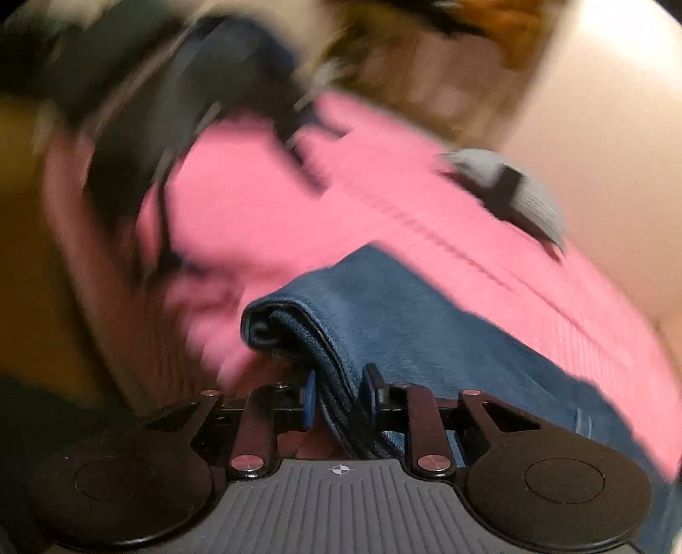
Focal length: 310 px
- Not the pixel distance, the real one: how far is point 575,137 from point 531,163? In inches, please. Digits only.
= 10.4
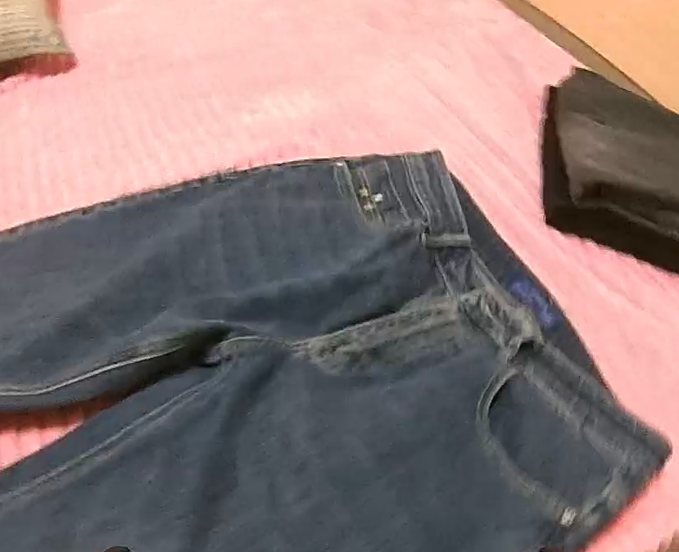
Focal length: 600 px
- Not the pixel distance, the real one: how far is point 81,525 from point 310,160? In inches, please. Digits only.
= 15.4
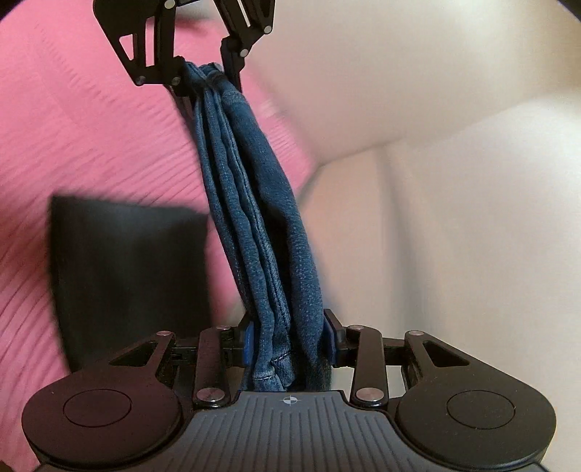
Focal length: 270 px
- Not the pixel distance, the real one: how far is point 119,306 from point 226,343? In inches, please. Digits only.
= 11.7
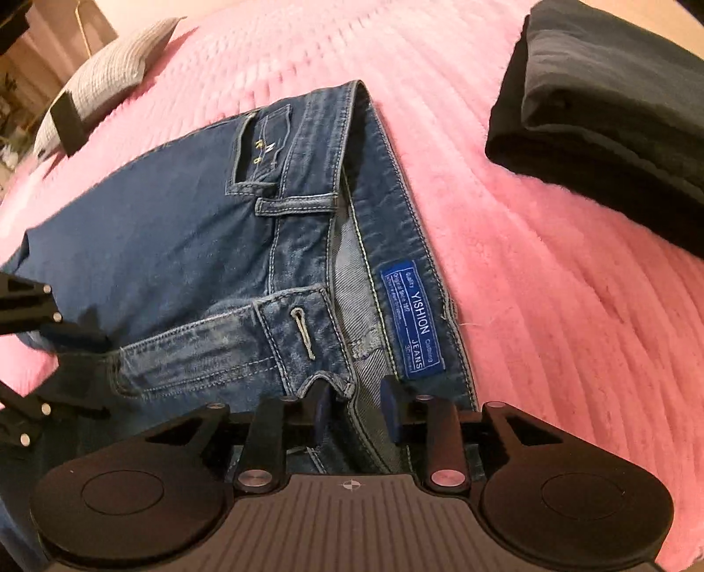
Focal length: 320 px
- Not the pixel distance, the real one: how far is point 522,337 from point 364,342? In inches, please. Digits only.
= 3.0
